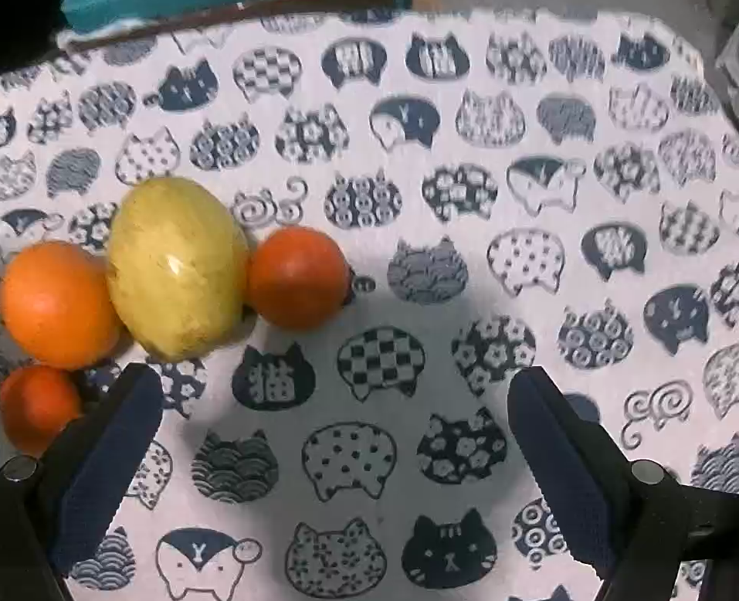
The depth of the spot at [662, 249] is 8.8 in.
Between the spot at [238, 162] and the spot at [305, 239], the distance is 3.3 in.
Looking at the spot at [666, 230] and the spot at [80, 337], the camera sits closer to the spot at [80, 337].
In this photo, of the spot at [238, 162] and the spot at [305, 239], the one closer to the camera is the spot at [305, 239].
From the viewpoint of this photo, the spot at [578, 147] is 9.9 in away.
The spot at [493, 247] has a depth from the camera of 9.4 in.
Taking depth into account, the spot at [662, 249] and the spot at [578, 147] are 3.0 in apart.
